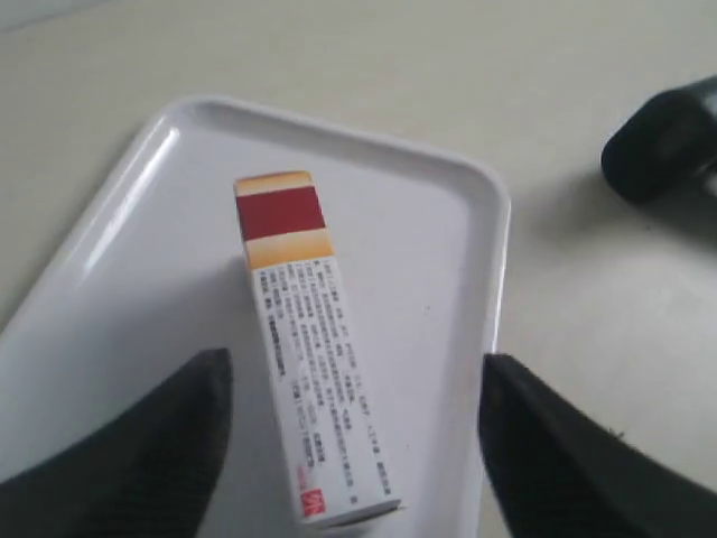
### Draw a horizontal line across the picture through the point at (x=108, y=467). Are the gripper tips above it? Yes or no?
Yes

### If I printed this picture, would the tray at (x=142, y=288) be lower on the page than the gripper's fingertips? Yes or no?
No

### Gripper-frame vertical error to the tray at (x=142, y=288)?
3.5 cm down

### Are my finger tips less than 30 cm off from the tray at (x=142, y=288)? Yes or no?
Yes

